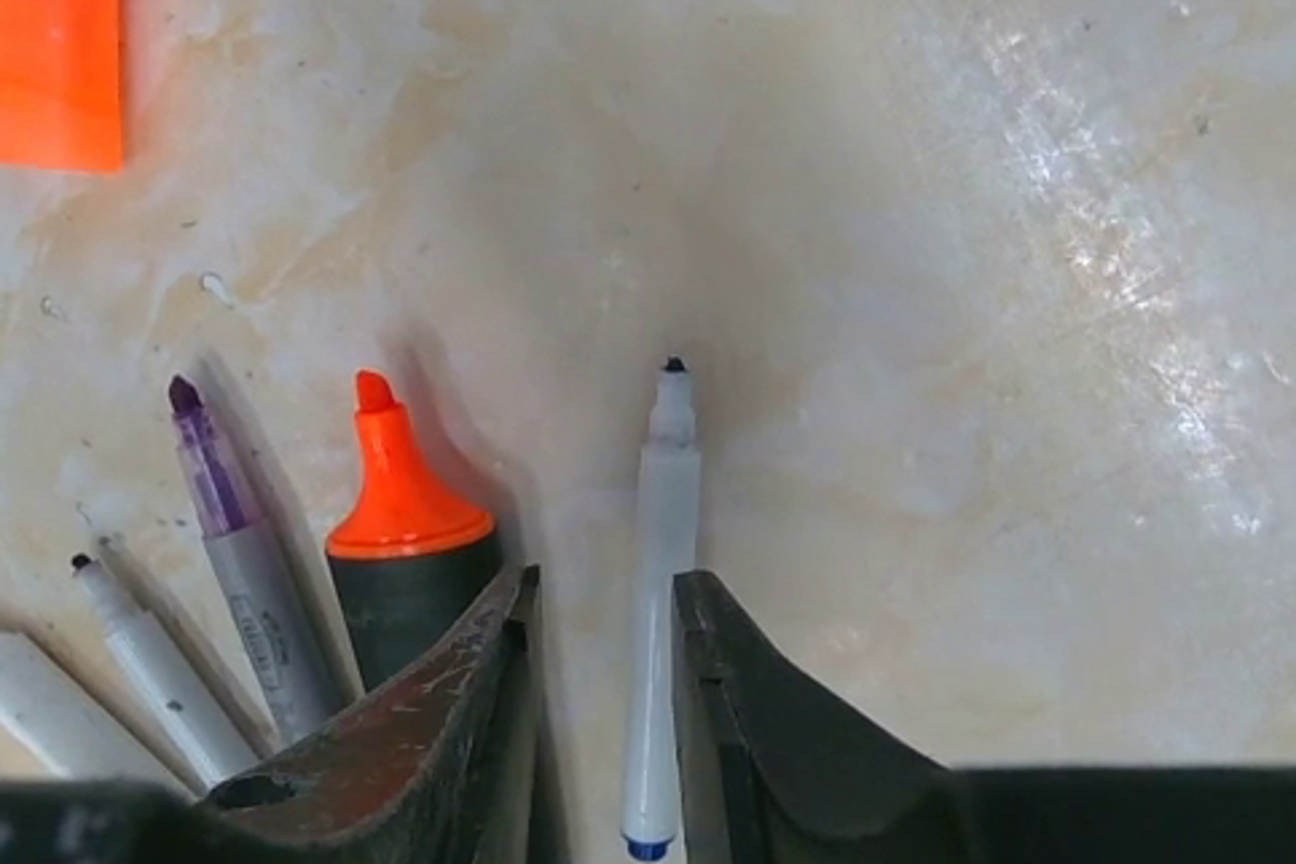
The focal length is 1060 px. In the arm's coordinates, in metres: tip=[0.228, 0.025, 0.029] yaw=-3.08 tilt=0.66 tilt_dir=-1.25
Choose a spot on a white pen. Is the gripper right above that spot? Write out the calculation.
White pen: pixel (672, 468)
Spot straight below the gripper: (636, 556)
Gap right in the picture ≈ 0.006 m
Gap up in the picture ≈ 0.016 m
Picture right, in the arm's axes = (cos(yaw), sin(yaw)) = (cos(-3.08), sin(-3.08)) = (-0.998, -0.062)
Picture up, in the arm's axes = (-sin(yaw), cos(yaw)) = (0.062, -0.998)
Move = gap right × picture right + gap up × picture up = 0.006 × (-0.998, -0.062) + 0.016 × (0.062, -0.998) = (-0.005, -0.016) m
Target = tip + move = (0.228, 0.025) + (-0.005, -0.016) = (0.223, 0.009) m
Length of the move = √((-0.005)² + (-0.016)²) = 0.017 m
Lined up (within 0.02 m)? 0.017 < 0.02, so yes
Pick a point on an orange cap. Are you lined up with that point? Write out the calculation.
Orange cap: pixel (28, 12)
Spot straight below the gripper: (636, 556)
Gap right in the picture ≈ -0.085 m
Gap up in the picture ≈ 0.080 m
Picture right, in the arm's axes = (cos(yaw), sin(yaw)) = (cos(-3.08), sin(-3.08)) = (-0.998, -0.062)
Picture up, in the arm's axes = (-sin(yaw), cos(yaw)) = (0.062, -0.998)
Move = gap right × picture right + gap up × picture up = -0.085 × (-0.998, -0.062) + 0.080 × (0.062, -0.998) = (0.090, -0.075) m
Target = tip + move = (0.228, 0.025) + (0.090, -0.075) = (0.318, -0.050) m
Length of the move = √(0.090² + (-0.075)²) = 0.117 m
Lined up (within 0.02 m)? 0.117 ≥ 0.02, so no
